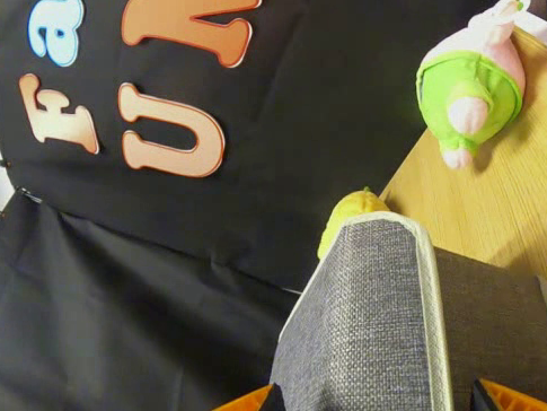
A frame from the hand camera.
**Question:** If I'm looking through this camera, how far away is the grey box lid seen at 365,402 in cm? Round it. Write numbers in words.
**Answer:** Twelve centimetres.

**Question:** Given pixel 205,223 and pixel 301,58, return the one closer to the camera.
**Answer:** Pixel 301,58.

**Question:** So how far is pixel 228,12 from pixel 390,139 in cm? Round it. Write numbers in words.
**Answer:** Forty-five centimetres.

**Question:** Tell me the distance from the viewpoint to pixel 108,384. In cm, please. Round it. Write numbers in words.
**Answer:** Ninety-two centimetres.

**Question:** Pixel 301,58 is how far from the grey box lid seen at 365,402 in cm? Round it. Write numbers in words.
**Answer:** Sixty-eight centimetres.

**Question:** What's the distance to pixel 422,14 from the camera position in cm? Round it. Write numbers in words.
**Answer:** Fifty-three centimetres.

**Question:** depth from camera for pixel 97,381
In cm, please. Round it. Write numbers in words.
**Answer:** Ninety-three centimetres.

